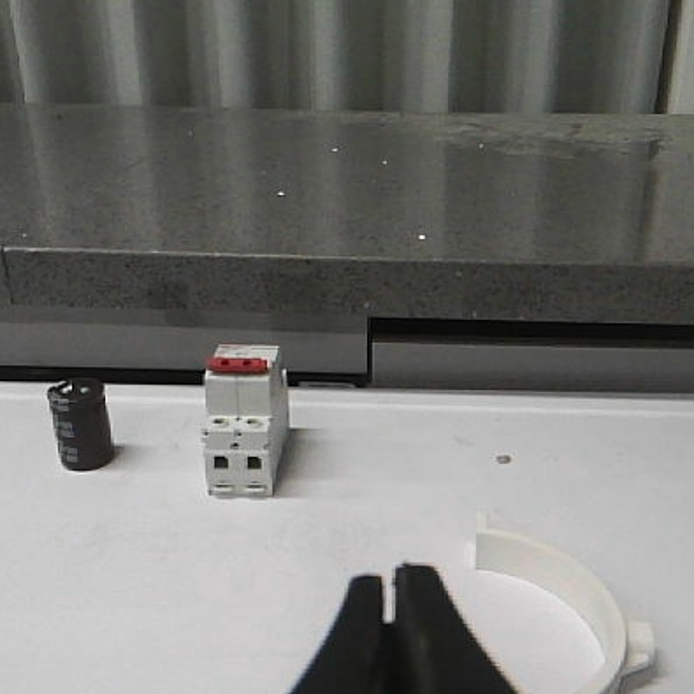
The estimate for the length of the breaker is 8 cm.
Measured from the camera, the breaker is 46 cm away.
